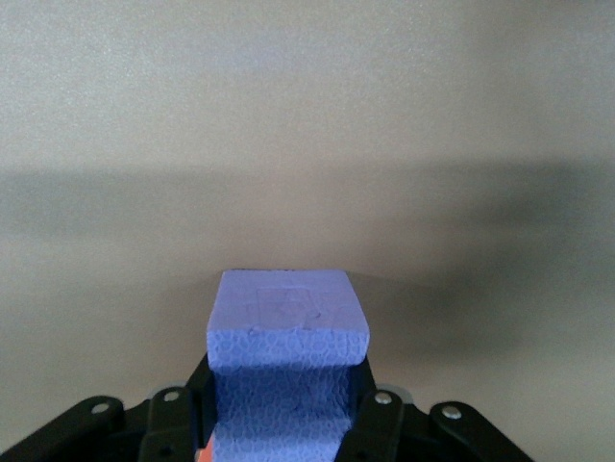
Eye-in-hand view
<question>depth from camera for the blue foam cube at (285, 333)
In millimeters, please. Roughly is fine. Write numbers in words.</question>
<answer>One hundred thirty-one millimetres</answer>
<question>depth from camera for the point at (384, 38)
In millimeters, please. Roughly is fine. Write numbers in words.</question>
<answer>One hundred fifty-two millimetres</answer>
<question>depth from camera for the point at (241, 218)
In millimeters, please. Roughly is fine. Write numbers in words.</question>
<answer>One hundred seventy-two millimetres</answer>
<question>depth from camera for the point at (134, 243)
In millimeters, please. Roughly is fine. Write numbers in words.</question>
<answer>One hundred seventy-three millimetres</answer>
<question>depth from camera for the point at (547, 404)
In millimeters, please. Roughly is fine. Write numbers in words.</question>
<answer>Two hundred nine millimetres</answer>
